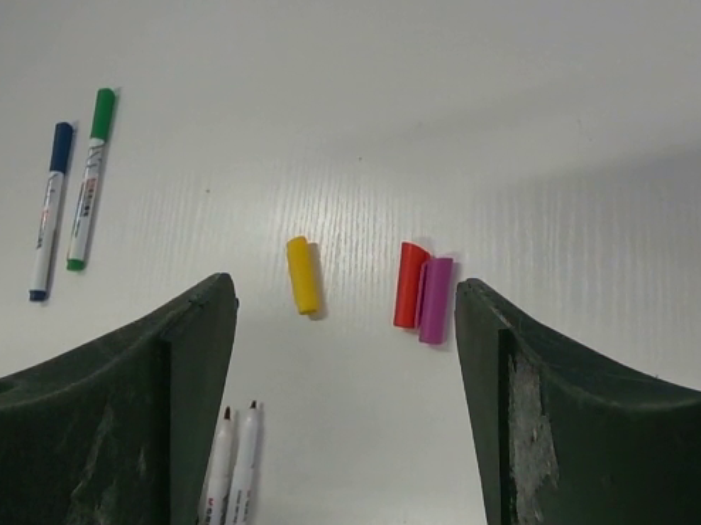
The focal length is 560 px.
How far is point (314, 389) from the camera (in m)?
0.289
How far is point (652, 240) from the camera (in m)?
0.240
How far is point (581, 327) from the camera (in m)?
0.243
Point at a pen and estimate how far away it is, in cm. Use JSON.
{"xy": [39, 288], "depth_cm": 39.6}
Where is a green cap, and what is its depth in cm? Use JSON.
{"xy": [105, 102], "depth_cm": 42.3}
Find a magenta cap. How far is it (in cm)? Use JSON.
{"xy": [439, 267], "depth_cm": 27.0}
